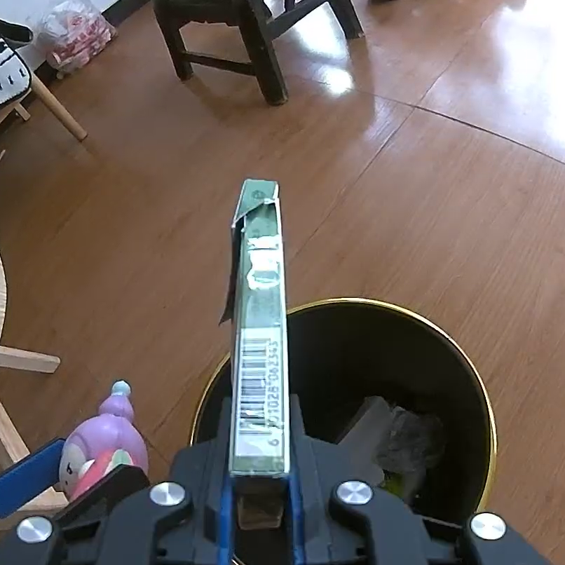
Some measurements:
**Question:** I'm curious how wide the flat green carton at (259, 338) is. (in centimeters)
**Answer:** About 1.3 centimeters.

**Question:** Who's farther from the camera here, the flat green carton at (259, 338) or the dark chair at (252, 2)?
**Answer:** Probably the dark chair.

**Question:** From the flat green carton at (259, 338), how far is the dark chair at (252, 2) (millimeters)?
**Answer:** 864 millimeters

